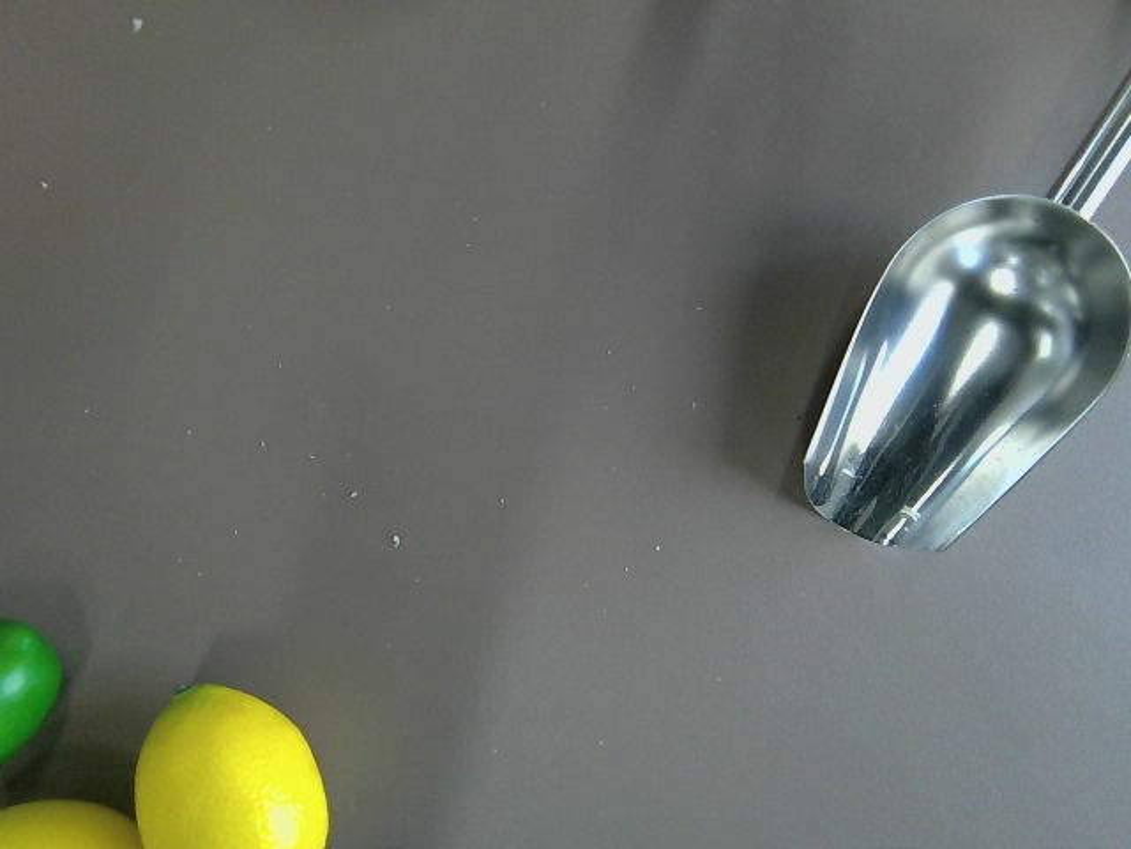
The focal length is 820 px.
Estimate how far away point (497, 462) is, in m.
0.359
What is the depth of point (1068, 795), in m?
0.353
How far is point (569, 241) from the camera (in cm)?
36.0
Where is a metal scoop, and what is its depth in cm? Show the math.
Pixel: (986, 344)
Endpoints: (914, 233), (1088, 407)
Apparent size = √((1088 - 914)² + (407 - 233)²) = 246 px
Actual size ≈ 9.8 cm
Depth = focal length × actual size / apparent size = 820 × 9.8 / 246 = 32.7 cm
